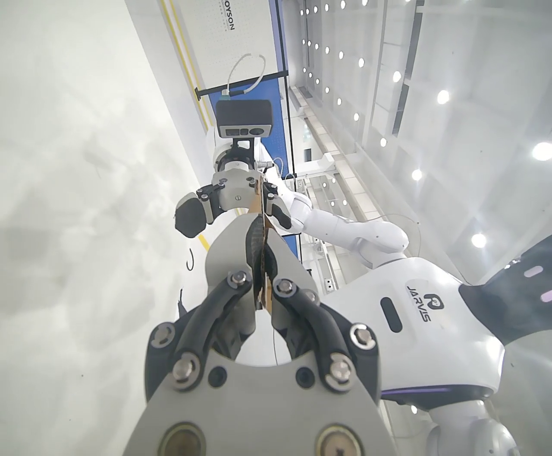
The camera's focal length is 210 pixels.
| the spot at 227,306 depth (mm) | 81 |
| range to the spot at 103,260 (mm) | 283 |
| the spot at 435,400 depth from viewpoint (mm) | 332 |
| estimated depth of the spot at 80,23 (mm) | 264 |
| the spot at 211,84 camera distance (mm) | 2547 |
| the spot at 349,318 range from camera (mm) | 444 |
